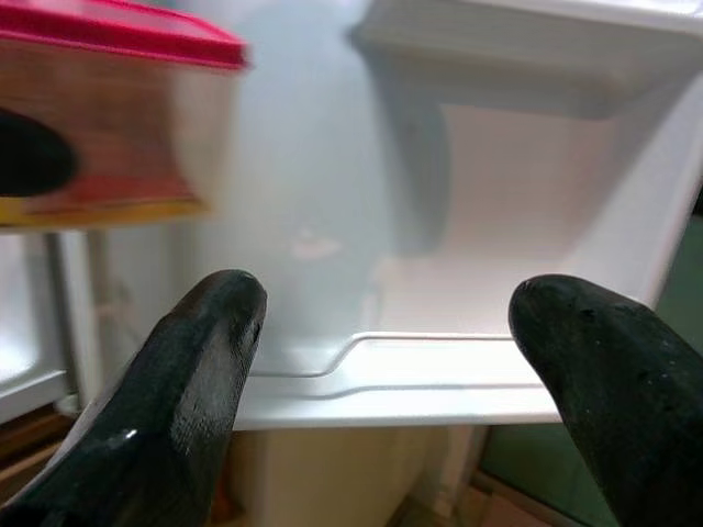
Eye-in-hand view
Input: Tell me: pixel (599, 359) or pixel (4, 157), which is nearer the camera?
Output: pixel (599, 359)
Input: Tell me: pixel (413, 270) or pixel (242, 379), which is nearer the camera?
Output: pixel (242, 379)
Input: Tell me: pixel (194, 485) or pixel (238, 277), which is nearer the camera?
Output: pixel (194, 485)
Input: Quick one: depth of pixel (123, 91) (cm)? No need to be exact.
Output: 14
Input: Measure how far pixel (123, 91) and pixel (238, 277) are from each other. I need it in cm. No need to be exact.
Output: 9
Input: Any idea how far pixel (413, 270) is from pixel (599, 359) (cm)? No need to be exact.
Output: 19
